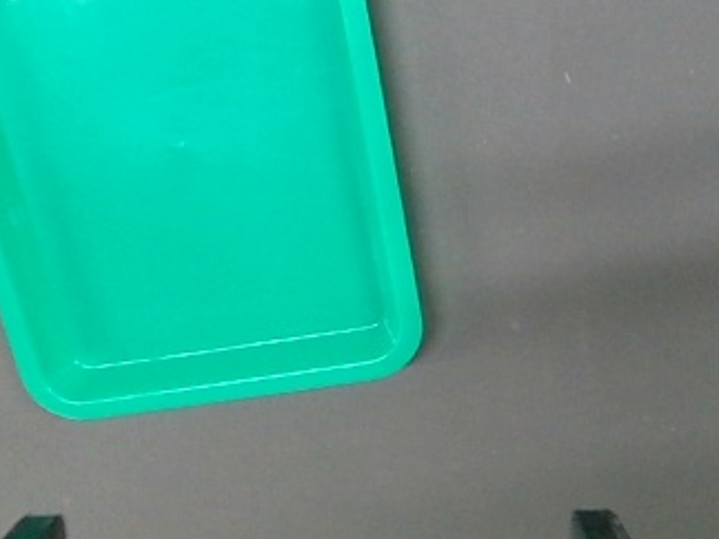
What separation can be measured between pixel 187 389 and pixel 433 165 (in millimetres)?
214

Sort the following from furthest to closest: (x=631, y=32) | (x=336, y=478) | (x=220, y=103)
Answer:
(x=336, y=478)
(x=220, y=103)
(x=631, y=32)

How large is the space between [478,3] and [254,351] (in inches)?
10.36

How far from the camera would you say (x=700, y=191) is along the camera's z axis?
0.52 meters

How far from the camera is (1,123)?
54.0 cm

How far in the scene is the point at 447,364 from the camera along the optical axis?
573 millimetres

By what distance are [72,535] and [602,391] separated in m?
0.40

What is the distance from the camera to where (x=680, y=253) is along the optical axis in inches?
21.13

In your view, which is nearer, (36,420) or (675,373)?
(675,373)

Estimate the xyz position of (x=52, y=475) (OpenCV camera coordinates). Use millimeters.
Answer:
(-220, 148, 624)

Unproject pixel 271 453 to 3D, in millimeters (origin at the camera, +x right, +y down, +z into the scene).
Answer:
(-61, 128, 605)

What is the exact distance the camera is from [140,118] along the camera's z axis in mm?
534

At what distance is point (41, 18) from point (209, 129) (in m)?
0.12

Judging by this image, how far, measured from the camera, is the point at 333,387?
58.5 cm

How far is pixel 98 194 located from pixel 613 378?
35.6 cm

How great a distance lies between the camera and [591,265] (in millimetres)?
543

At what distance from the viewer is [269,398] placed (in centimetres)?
59.2

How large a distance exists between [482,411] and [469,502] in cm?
7.2

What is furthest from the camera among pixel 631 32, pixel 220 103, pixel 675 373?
pixel 675 373

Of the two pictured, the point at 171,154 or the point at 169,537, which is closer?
the point at 171,154

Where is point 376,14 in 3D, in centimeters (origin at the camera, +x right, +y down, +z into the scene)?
(1.0, -15.0, 50.3)

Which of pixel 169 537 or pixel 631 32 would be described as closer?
pixel 631 32

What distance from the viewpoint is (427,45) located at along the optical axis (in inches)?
19.93
